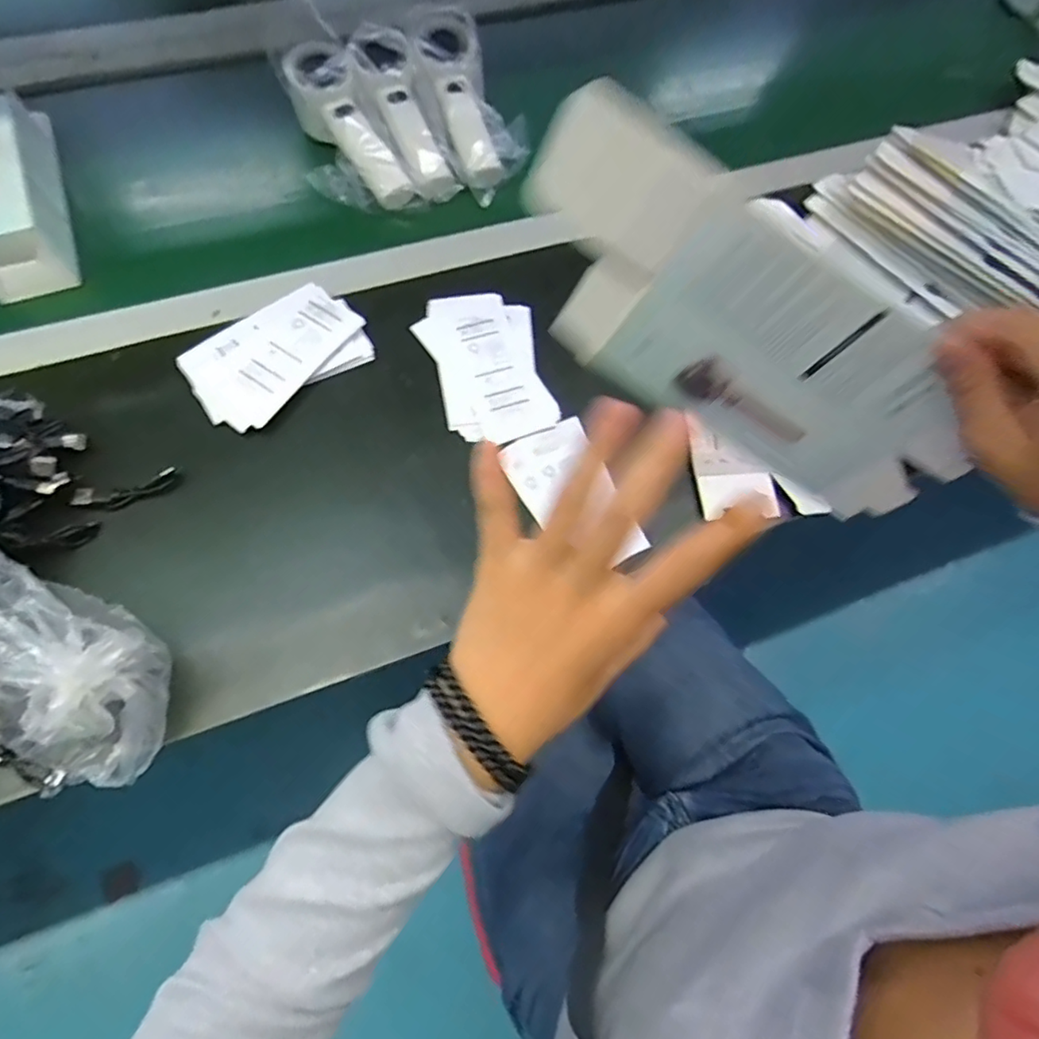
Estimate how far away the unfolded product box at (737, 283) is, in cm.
30.1
